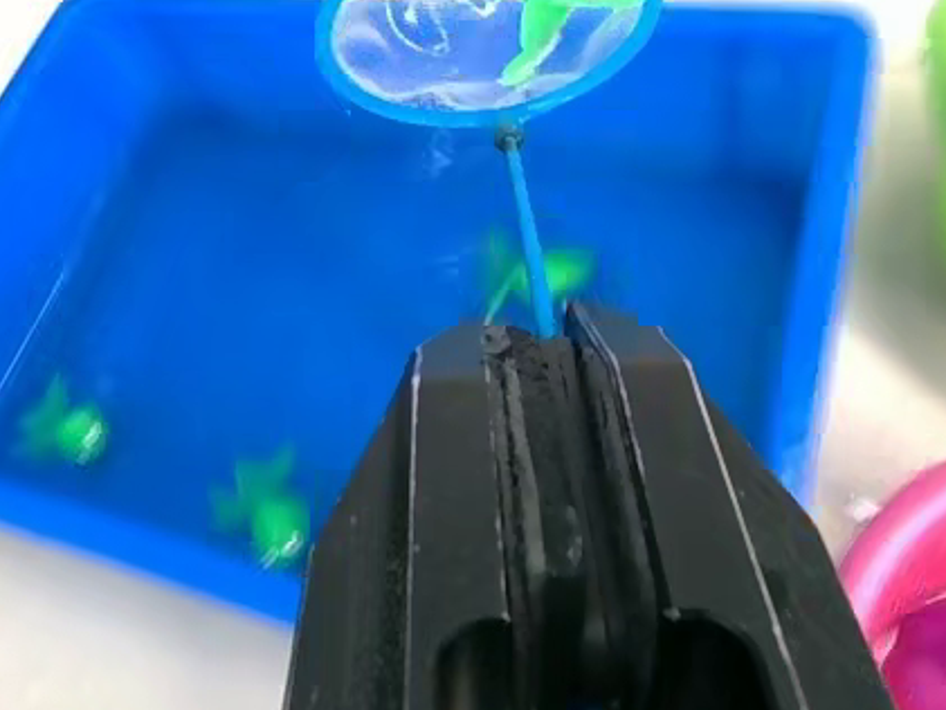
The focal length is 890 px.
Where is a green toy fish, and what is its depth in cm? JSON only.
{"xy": [57, 430], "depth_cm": 31.2}
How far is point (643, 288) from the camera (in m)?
0.28
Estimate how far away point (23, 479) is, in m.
0.31
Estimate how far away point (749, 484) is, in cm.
6.4
